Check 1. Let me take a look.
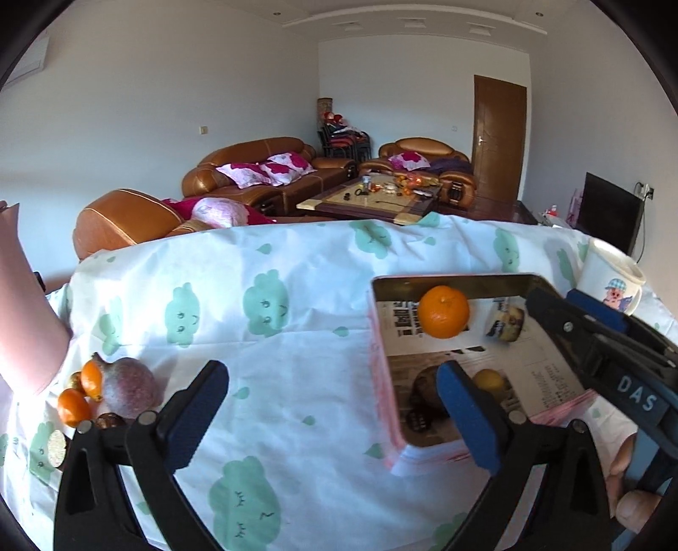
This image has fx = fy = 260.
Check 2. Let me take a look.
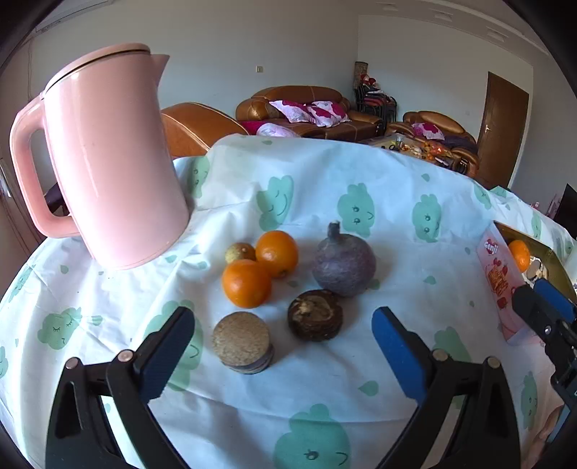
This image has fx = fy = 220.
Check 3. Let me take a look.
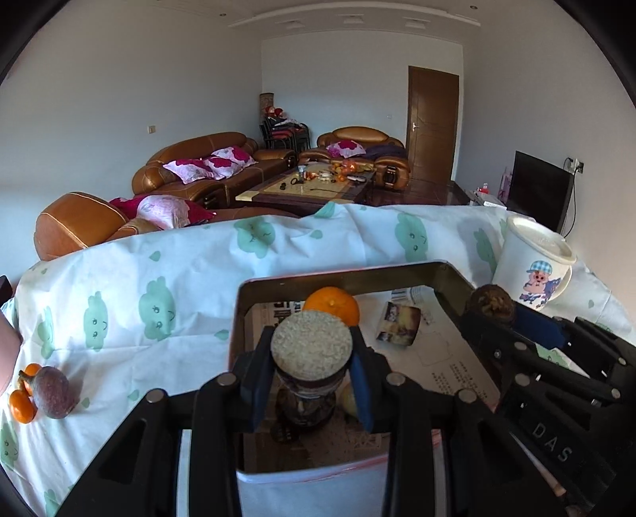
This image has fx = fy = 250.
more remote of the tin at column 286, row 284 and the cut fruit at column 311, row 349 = tin
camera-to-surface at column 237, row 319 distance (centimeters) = 16.9
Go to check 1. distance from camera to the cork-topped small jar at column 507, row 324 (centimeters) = 18.4
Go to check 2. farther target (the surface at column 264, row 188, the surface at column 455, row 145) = surface at column 455, row 145
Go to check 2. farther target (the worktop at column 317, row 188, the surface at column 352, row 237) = worktop at column 317, row 188
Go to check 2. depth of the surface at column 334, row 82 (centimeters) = 295.9
